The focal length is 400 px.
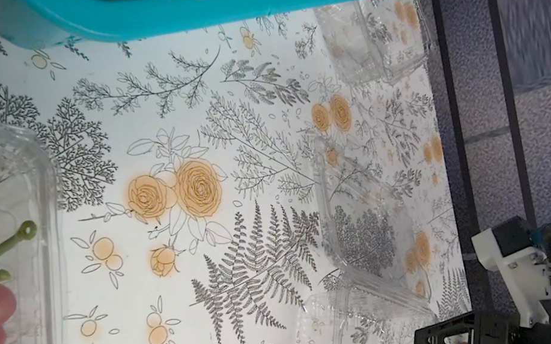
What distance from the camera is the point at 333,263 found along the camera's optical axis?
390 millimetres

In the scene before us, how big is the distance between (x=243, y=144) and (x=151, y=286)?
0.436 ft

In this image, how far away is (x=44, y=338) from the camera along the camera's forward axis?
20.2 cm

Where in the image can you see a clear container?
(47, 217)

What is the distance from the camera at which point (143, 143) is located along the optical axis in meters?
0.270

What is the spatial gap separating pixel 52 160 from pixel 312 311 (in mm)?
236

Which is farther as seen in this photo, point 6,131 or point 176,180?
point 176,180

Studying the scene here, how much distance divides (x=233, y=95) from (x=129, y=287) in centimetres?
16.6

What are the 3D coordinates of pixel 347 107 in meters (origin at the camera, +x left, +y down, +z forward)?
(-0.081, -0.065, 0.467)

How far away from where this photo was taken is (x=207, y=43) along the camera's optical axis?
0.331m

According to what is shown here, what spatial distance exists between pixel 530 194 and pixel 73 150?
0.651m

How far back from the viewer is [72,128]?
0.786 ft

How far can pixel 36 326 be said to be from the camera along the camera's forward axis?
20.1 centimetres

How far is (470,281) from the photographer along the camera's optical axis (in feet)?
2.260

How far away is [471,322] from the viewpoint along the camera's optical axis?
0.336 meters

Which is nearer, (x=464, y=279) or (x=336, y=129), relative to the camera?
(x=336, y=129)

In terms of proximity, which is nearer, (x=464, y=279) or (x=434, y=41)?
(x=464, y=279)

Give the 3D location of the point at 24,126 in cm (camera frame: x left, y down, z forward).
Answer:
(13.2, -2.1, 22.2)
